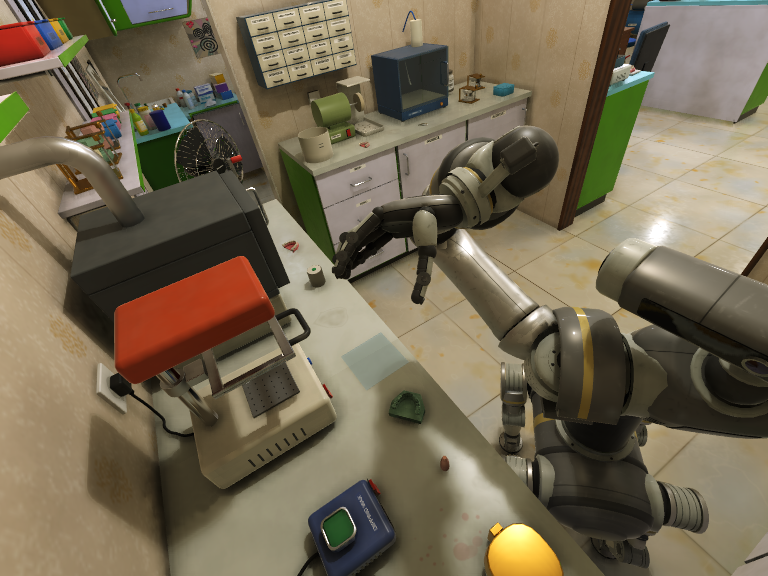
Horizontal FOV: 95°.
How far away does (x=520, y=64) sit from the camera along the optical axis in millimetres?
2297

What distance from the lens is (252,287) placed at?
557mm

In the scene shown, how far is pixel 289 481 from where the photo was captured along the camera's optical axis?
0.701 m

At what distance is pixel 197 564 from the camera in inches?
24.37

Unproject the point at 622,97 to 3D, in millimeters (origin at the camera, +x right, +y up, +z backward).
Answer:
(1483, 1184, -2203)

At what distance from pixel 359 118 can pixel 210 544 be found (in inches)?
87.73

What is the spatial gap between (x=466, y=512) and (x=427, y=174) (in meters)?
1.959

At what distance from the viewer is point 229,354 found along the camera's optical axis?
3.173 ft

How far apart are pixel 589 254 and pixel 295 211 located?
2.031 meters

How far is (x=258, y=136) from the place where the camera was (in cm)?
211.9

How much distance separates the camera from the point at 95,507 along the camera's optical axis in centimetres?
52.8

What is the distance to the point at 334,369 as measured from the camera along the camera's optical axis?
0.885 metres

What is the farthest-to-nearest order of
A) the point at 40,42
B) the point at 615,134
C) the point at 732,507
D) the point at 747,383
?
the point at 615,134 > the point at 732,507 > the point at 40,42 > the point at 747,383

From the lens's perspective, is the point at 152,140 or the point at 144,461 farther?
the point at 152,140

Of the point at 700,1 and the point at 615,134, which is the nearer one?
the point at 615,134

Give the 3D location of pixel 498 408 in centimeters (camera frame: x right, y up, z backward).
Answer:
(54.0, -56.9, -167.2)

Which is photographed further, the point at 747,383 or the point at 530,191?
the point at 747,383

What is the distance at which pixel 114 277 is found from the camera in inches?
27.97

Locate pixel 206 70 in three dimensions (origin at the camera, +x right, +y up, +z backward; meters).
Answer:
(-1.827, 2.239, -3.647)

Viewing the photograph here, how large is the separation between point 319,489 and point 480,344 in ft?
4.700

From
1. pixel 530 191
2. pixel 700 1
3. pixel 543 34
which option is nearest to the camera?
pixel 530 191

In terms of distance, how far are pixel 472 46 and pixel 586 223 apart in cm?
152.5

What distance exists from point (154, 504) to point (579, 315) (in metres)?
0.836
